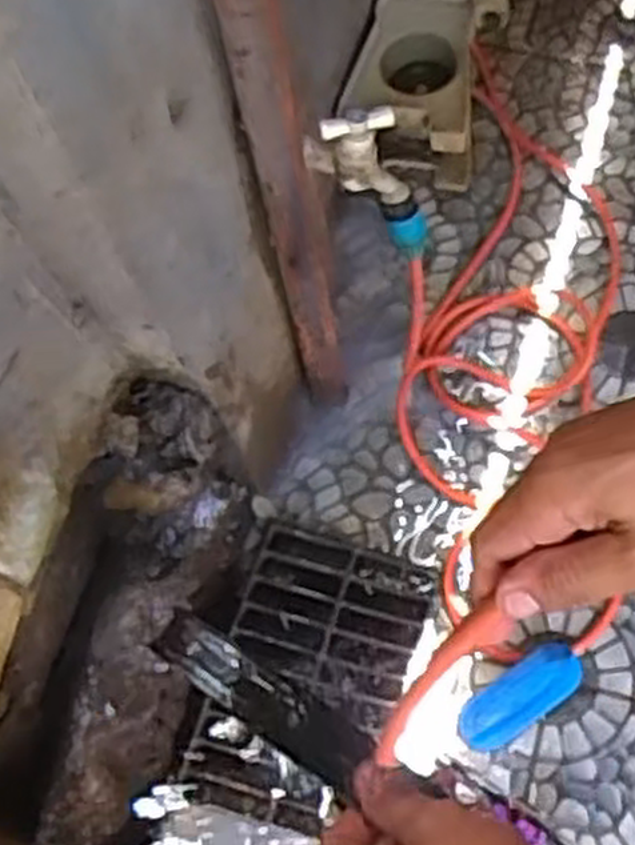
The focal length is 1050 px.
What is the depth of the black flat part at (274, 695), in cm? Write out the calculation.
Opposite edges: (170, 622), (356, 770)
Actual size ≈ 13.4 cm
Size in pixels = √((356 - 170)² + (770 - 622)²) = 238 px
Depth = focal length × actual size / size in pixels = 1050 × 13.4 / 238 = 59.1 cm
